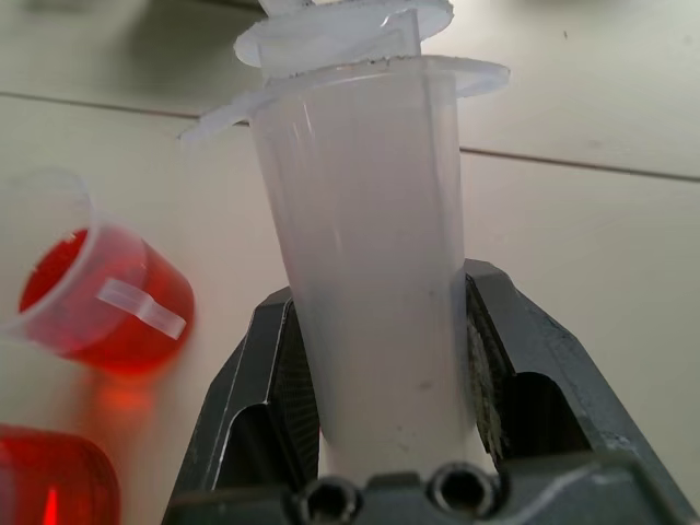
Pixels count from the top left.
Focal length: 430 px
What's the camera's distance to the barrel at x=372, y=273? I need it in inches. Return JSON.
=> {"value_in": 2.8}
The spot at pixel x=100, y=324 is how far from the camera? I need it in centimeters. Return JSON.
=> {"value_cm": 18.0}
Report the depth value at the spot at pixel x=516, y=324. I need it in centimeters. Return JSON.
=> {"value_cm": 6.6}
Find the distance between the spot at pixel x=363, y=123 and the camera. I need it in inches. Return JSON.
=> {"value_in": 2.7}
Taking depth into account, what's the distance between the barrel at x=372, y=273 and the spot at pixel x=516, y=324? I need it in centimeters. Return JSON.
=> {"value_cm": 2.4}
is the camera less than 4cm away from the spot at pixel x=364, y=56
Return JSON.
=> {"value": false}
